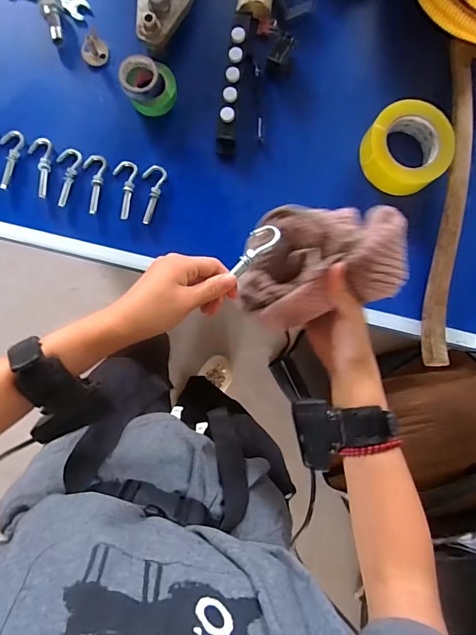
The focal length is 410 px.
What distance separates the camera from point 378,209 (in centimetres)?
40.0

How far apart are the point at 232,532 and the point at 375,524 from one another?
0.131 meters

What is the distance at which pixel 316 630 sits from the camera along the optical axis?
0.267 metres

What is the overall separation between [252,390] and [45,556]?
3.984 feet

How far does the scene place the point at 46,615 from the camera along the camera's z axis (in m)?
0.179

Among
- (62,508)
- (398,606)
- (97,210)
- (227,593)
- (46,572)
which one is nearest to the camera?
(46,572)

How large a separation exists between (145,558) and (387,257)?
0.305m

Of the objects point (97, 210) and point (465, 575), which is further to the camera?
point (465, 575)

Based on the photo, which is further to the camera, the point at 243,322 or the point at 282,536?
the point at 243,322

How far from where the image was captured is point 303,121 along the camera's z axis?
0.632m

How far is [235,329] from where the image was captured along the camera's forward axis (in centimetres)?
139.4

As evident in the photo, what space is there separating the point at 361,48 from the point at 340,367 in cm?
55.9

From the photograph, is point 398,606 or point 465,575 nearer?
point 398,606

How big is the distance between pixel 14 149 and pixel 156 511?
530mm

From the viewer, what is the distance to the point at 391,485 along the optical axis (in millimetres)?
373

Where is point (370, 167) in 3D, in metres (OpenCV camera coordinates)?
(0.190, -0.215, 0.593)

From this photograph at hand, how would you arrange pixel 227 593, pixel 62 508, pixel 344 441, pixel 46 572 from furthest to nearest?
pixel 344 441 → pixel 62 508 → pixel 227 593 → pixel 46 572

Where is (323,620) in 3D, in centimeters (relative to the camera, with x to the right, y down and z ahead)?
(5.7, 20.0, 27.0)

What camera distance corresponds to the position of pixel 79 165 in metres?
0.590

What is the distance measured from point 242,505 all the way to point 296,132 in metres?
0.523

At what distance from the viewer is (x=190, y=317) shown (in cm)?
137.5

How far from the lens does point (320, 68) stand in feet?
2.126

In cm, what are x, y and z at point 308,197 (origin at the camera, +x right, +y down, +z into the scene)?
(10.5, -17.8, 61.4)
